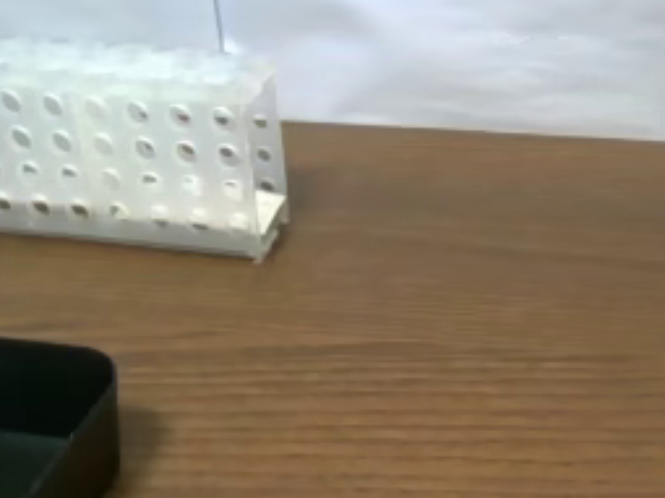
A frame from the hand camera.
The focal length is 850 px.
The distance from the camera to the surface at [32, 116] is 470 millimeters.
The camera sees the surface at [116, 251] at a depth of 488 millimeters.
The vector from the surface at [290, 254] to the surface at [116, 251] has a length of 93 millimeters.
In camera coordinates, the surface at [173, 139] has a depth of 454 millimeters.
Along the camera's viewing axis, the surface at [290, 254] is 476 millimeters out.
Seen from the camera, the surface at [468, 204] lies at a depth of 513 millimeters.
